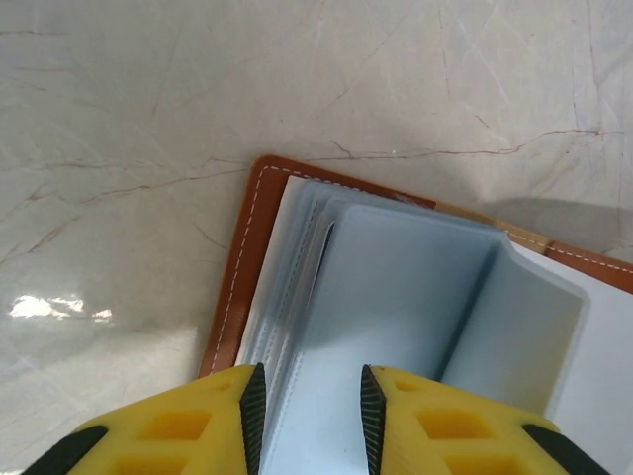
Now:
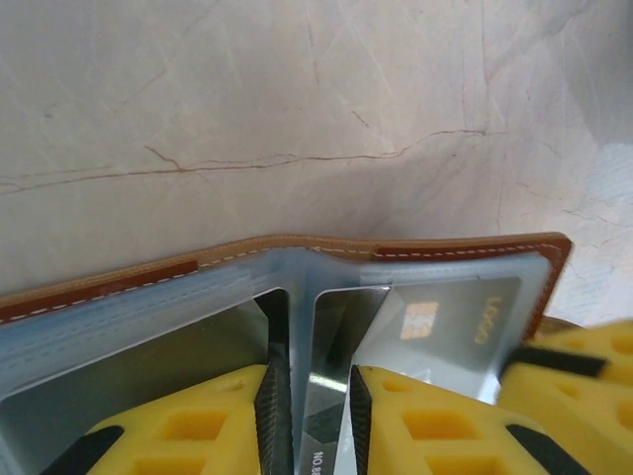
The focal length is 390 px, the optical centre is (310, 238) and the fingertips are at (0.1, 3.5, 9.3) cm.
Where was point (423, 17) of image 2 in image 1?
[534, 38]
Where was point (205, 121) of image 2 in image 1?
[369, 123]
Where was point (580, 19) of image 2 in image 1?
out of view
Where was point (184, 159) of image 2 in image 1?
[354, 150]
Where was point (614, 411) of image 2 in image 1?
out of view
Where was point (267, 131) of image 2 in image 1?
[410, 130]
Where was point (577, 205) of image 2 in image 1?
out of view
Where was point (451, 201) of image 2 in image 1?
[566, 194]
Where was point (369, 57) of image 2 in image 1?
[489, 73]
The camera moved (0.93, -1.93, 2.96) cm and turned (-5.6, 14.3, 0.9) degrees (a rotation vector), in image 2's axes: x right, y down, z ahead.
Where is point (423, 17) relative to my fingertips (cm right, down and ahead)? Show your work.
Same point in image 1: (534, 38)
Lens distortion: small
With the camera's turn undone = (534, 38) rotated by (5.6, -14.3, -0.9) degrees = (424, 8)
Parallax in y = 8 - 17 = -9 px, too small to triangulate
Estimated depth ≈ 9.2 cm
Right of the camera = (x - centre x) · depth / focal length = (423 - 310) · 9.2 / 390 = 2.7 cm
Down from the camera = (y - centre y) · depth / focal length = (17 - 238) · 9.2 / 390 = -5.2 cm
From the fingertips = (right, down, depth) - fingertips = (2.7, -5.2, 9.2) - (0.1, 3.5, 9.3) = (2.6, -8.7, -0.1) cm
Between the fingers? no
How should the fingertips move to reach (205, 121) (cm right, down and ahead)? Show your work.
Same point in image 1: (369, 123)
Lens distortion: small
With the camera's turn undone = (369, 123) rotated by (5.6, -14.3, -0.9) degrees = (269, 81)
Parallax in x = 269 - 205 = 64 px
Pixels from centre = 269 - 310 = -41 px
Depth = (focal length · move right - pixels from centre · move ahead) / parallax = (390 · 0.93 - (-41) · 2.96) / 64 = (362.7 - (-121.36)) / 64 = 484.06 / 64 = 7.6 cm
Right of the camera = (x - centre x) · depth / focal length = (205 - 310) · 7.6 / 390 = -2.0 cm
Down from the camera = (y - centre y) · depth / focal length = (121 - 238) · 7.6 / 390 = -2.3 cm
From the fingertips = (right, down, depth) - fingertips = (-2.0, -2.3, 7.6) - (0.1, 3.5, 9.3) = (-2.1, -5.8, -1.7) cm
Between the fingers? no
